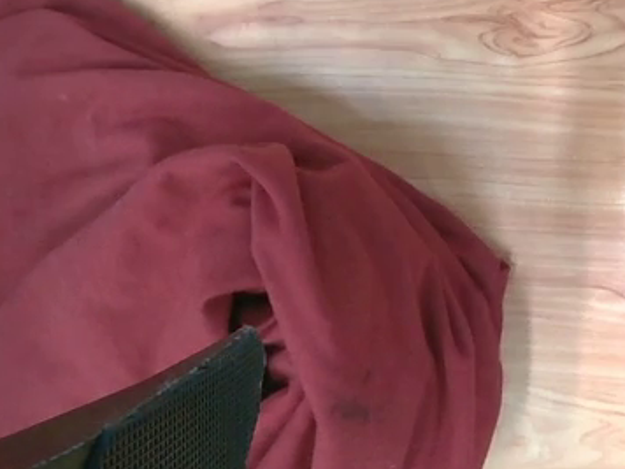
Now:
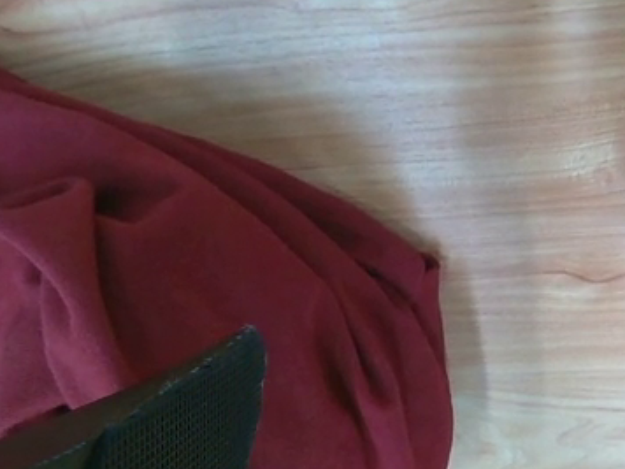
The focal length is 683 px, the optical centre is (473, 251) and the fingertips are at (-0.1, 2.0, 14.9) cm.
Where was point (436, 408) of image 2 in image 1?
[493, 379]
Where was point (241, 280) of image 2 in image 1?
[382, 232]
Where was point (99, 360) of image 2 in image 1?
[298, 253]
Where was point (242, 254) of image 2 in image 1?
[384, 215]
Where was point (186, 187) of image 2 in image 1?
[350, 162]
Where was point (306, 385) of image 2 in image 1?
[413, 324]
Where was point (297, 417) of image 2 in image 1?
[405, 344]
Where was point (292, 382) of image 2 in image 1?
[405, 317]
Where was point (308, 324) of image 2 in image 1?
[418, 280]
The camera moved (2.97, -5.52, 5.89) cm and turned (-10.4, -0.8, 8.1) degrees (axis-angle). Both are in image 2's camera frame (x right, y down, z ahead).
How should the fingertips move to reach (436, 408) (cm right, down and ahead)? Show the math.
In image 1: (493, 379)
Lens distortion: small
Without the rotation = (493, 379) rotated by (10.4, 0.8, -8.1) degrees = (511, 249)
Parallax in y = 249 − 408 = -159 px
Pixels from centre = 249 − 251 = -2 px
Depth = (focal length × move down − pixels from centre × move ahead) ÷ parallax = (683 × (-5.52) − (-2) × 5.89) ÷ (-159) = (-3770.16 − (-11.78)) ÷ (-159) = -3758.38 ÷ (-159) = 23.6 cm
Right of the camera = (x − centre x) × depth ÷ focal length = (436 − 473) × 23.6 ÷ 683 = -1.3 cm
Down from the camera = (y − centre y) × depth ÷ focal length = (408 − 251) × 23.6 ÷ 683 = 5.4 cm
From the fingertips = (right, down, depth) − fingertips = (-1.3, 5.4, 23.6) − (-0.1, 2.0, 14.9) = (-1.2, 3.4, 8.7) cm
Between the fingers? no
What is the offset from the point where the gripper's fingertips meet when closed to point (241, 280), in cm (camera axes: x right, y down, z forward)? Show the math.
In image 1: (382, 232)
Lens distortion: small
Without the rotation = (382, 232) rotated by (10.4, 0.8, -8.1) degrees = (379, 119)
Parallax in y = 119 − 280 = -161 px
Pixels from centre = 119 − 251 = -132 px
Depth = (focal length × move down − pixels from centre × move ahead) ÷ parallax = (683 × (-5.52) − (-132) × 5.89) ÷ (-161) = (-3770.16 − (-777.48)) ÷ (-161) = -2992.68 ÷ (-161) = 18.6 cm
Right of the camera = (x − centre x) × depth ÷ focal length = (241 − 473) × 18.6 ÷ 683 = -6.3 cm
Down from the camera = (y − centre y) × depth ÷ focal length = (280 − 251) × 18.6 ÷ 683 = 0.8 cm
From the fingertips = (right, down, depth) − fingertips = (-6.3, 0.8, 18.6) − (-0.1, 2.0, 14.9) = (-6.2, -1.2, 3.7) cm
Between the fingers? no
